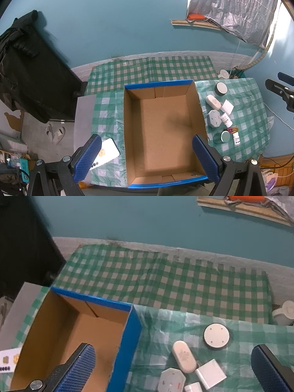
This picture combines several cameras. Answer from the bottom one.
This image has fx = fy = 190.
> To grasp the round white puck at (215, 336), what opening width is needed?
Probably around 59 mm.
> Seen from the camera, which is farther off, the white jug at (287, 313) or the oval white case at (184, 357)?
It would be the white jug.
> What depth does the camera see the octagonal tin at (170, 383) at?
352 mm from the camera.
